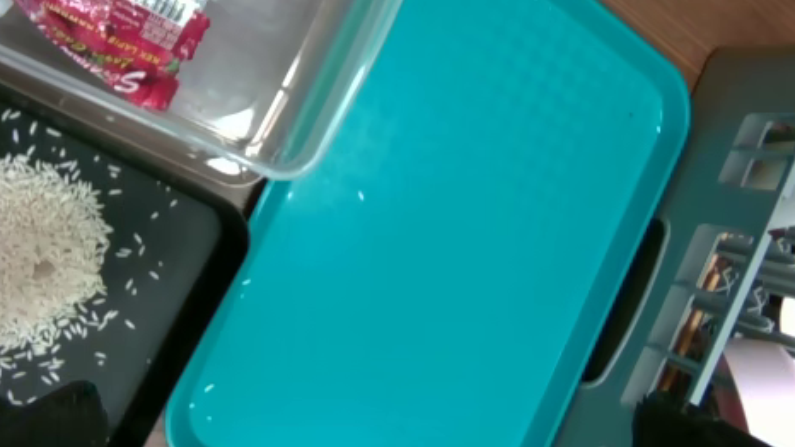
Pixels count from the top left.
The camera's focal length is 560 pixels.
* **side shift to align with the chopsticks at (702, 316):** Right by 25 centimeters
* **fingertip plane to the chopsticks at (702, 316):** 27 centimeters
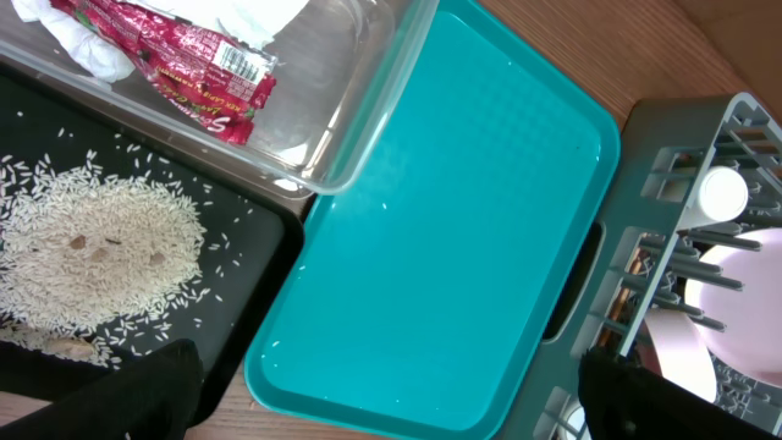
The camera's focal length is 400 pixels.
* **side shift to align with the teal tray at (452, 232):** Right by 6 centimeters
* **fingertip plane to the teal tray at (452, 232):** 29 centimeters
